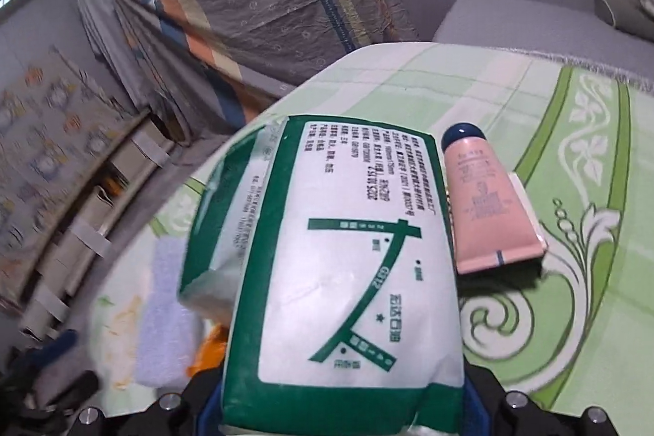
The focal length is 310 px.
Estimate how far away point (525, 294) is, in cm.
16.4
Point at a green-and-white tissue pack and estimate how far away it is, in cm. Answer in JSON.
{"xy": [342, 272], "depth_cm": 9.4}
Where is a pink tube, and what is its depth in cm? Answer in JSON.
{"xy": [488, 202], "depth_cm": 16.3}
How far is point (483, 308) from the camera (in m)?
0.171
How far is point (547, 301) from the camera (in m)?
0.156
